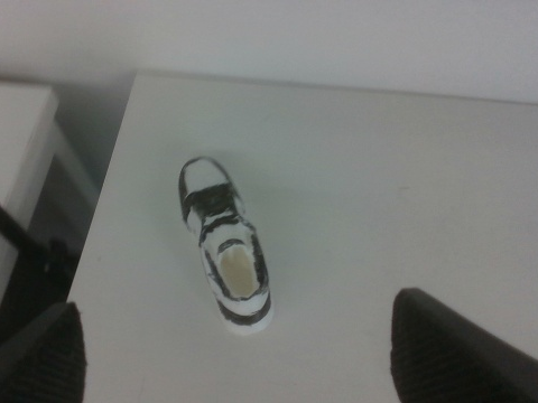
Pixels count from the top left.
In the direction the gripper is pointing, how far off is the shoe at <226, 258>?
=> Around 25.4 centimeters to go.
